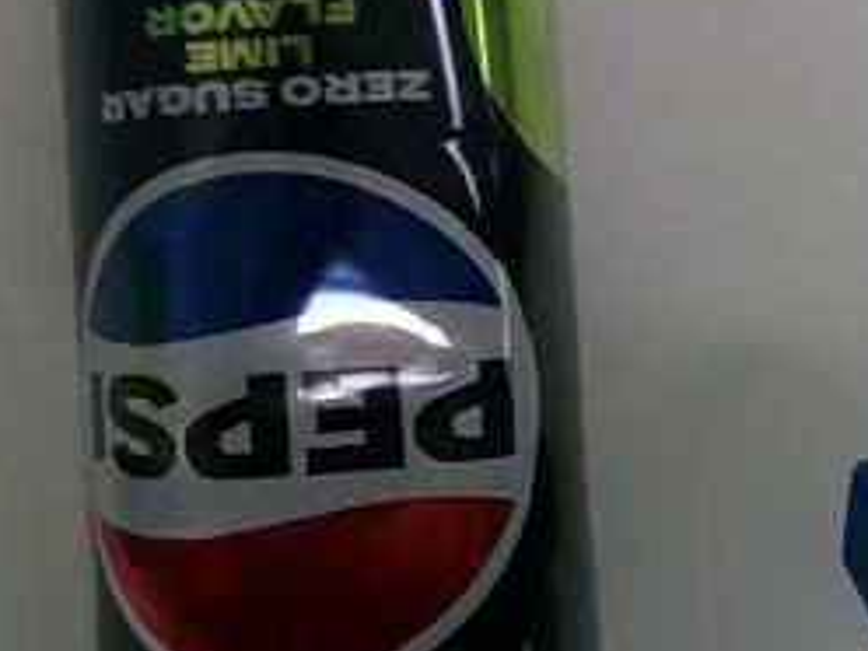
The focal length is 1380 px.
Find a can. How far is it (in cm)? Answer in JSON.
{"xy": [334, 379], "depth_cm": 12.0}
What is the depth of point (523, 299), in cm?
12.6
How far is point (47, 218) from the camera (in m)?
0.167
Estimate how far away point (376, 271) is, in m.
0.121
